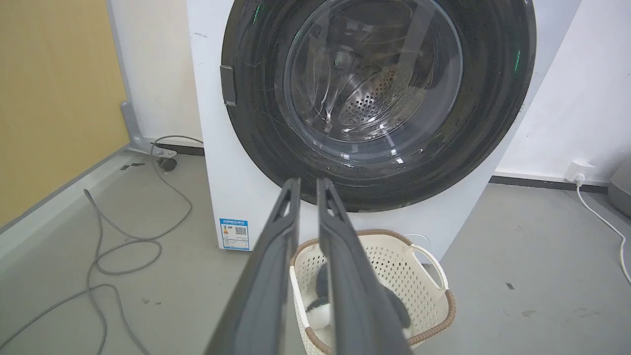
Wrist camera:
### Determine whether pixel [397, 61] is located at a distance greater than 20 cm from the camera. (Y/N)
Y

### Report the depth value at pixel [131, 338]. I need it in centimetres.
Approx. 48.8 cm

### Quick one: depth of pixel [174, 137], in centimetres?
Approx. 107.6 cm

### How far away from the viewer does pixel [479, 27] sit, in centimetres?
Approx. 34.9 cm

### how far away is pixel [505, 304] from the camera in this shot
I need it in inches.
Approx. 24.5 in

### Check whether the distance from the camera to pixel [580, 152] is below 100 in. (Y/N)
Y

